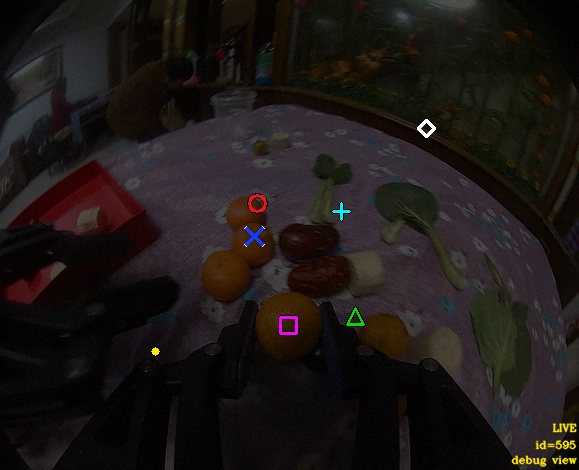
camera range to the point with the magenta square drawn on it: 0.097 m
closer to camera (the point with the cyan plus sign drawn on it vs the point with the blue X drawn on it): The point with the blue X drawn on it
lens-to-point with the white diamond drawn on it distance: 0.857 m
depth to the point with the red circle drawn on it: 0.192 m
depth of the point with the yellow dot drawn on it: 0.114 m
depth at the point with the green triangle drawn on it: 0.149 m
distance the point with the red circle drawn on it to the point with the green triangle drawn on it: 0.124 m
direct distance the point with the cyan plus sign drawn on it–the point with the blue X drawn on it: 0.114 m
